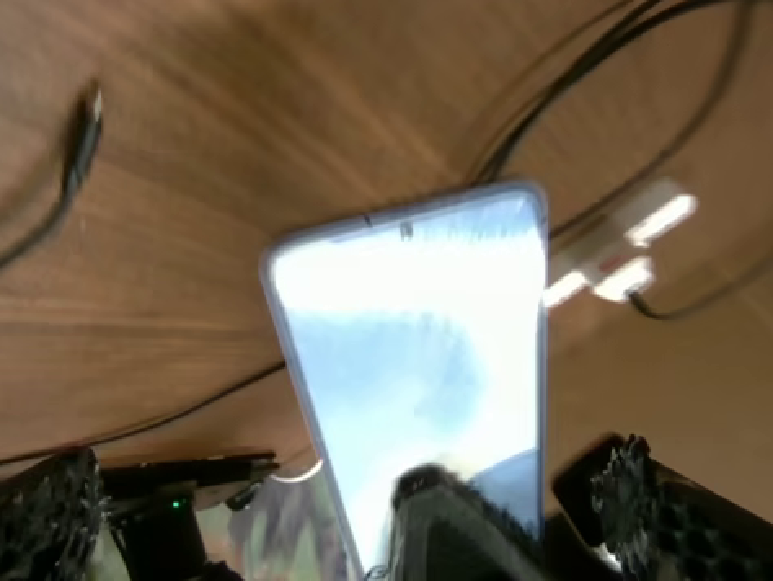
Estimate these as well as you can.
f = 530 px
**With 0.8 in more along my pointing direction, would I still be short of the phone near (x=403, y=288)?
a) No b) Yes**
b) Yes

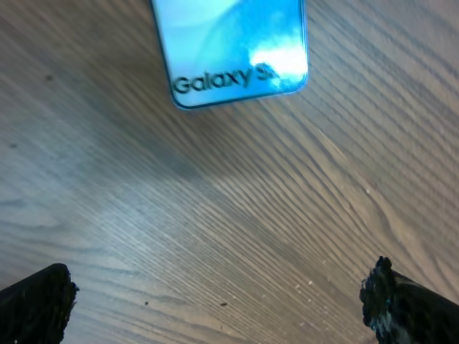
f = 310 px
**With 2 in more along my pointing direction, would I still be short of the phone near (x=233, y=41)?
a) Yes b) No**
a) Yes

